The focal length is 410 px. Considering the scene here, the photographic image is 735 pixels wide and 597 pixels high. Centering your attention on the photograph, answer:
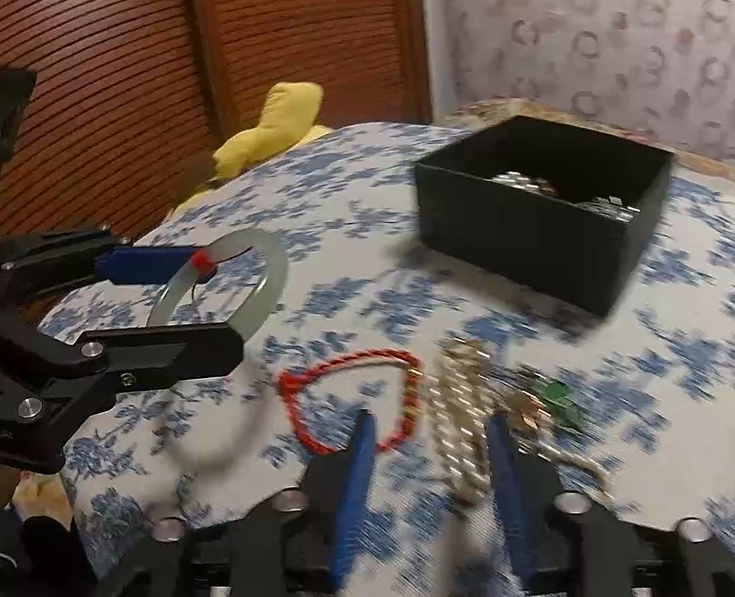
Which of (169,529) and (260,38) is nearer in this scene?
(169,529)

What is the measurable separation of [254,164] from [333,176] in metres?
0.353

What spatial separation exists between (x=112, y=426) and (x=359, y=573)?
0.517 ft

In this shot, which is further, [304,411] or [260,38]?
[260,38]

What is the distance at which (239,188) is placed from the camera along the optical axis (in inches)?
16.16

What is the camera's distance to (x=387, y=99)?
4.086 feet

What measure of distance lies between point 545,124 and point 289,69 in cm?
86.5

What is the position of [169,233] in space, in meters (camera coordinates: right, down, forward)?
(-0.192, -0.063, 0.361)

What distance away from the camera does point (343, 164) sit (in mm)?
406

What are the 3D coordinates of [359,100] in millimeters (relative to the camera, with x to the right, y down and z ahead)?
(-42, -598, 1152)

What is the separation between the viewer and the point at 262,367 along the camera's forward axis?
20.3 cm

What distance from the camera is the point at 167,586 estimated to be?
5.4 centimetres

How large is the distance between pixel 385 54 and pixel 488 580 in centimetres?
136.7

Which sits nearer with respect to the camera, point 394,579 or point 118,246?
point 394,579

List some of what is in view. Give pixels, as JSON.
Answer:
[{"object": "pearl bracelet", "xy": [460, 425]}, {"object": "red cord bracelet", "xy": [353, 396]}]

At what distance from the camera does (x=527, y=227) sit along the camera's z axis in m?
0.190

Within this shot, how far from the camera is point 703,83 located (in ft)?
4.014

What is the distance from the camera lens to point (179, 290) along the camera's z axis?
0.582ft
